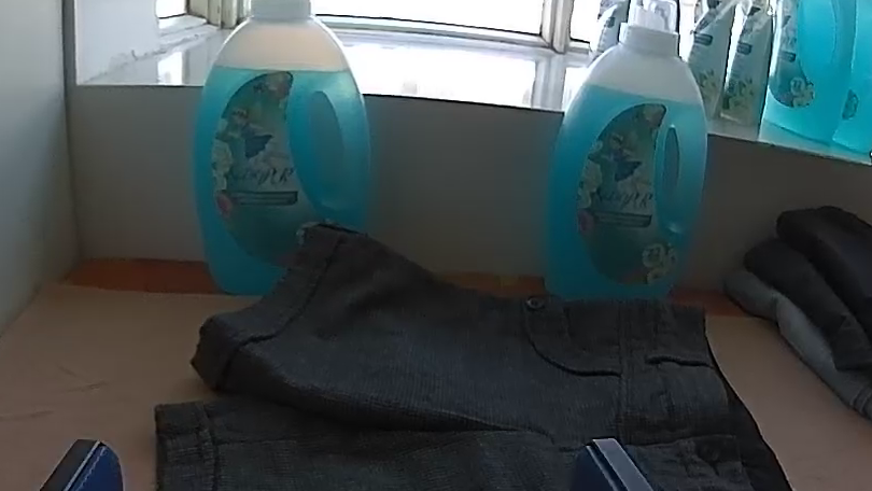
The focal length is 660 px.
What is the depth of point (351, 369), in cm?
45.7
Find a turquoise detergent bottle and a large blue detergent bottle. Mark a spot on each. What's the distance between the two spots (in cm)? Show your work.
Turquoise detergent bottle: pixel (630, 146), depth ≈ 56.8 cm
Large blue detergent bottle: pixel (283, 132), depth ≈ 57.6 cm
Gap in the image plane ≈ 31.9 cm
Depth gap = 57.6 − 56.8 = 0.8 cm
Distance = √(gap in the image plane² + depth gap²) = √(31.9² + 0.8²) = 31.9 cm
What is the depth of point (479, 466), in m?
0.377
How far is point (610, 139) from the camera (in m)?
0.568
